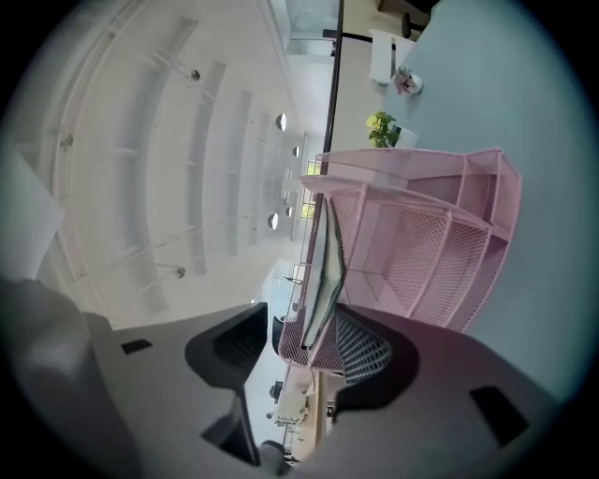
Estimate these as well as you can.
please estimate depth for the surface at column 245, row 219
=> ~4.86 meters
The surface at column 204, row 199 and the surface at column 233, row 186: which one is nearer to the camera?
=> The surface at column 204, row 199
Estimate how far from the lens the surface at column 243, row 135 is.
=> ~3.58 meters
How far away from the viewer does the surface at column 213, row 224 sit?
=> ~3.46 meters
What's the camera's distance to the surface at column 221, row 156?
=> ~3.11 meters
From the camera's point of view, is the surface at column 231, row 145 more than 7.2 meters away?
=> No
The surface at column 233, row 186 from the surface at column 231, row 145, distance?
=> ~1.19 meters
